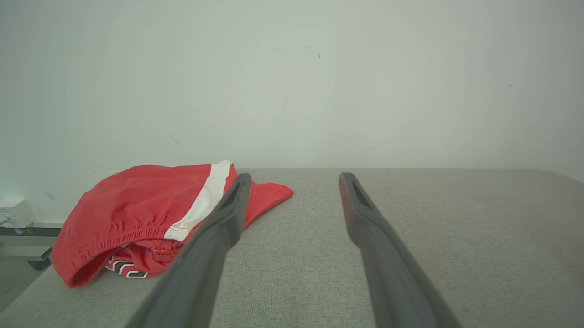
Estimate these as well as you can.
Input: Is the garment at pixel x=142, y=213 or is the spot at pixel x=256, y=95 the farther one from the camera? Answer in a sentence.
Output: Of the garment at pixel x=142, y=213 and the spot at pixel x=256, y=95, the camera is farther from the spot at pixel x=256, y=95.
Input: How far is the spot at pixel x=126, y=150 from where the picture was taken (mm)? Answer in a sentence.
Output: Seen from the camera, the spot at pixel x=126, y=150 lies at a depth of 622 millimetres.
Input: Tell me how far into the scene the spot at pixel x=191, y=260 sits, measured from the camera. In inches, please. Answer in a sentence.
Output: The z-distance from the camera to the spot at pixel x=191, y=260 is 2.5 inches.
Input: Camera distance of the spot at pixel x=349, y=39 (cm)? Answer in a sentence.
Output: The camera is separated from the spot at pixel x=349, y=39 by 53.6 centimetres.
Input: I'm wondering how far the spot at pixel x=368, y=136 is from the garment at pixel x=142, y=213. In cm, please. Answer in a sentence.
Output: A string stretched from the garment at pixel x=142, y=213 to the spot at pixel x=368, y=136 would measure 58.1 centimetres.
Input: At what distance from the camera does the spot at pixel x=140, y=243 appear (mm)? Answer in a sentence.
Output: The spot at pixel x=140, y=243 has a depth from the camera of 236 millimetres.
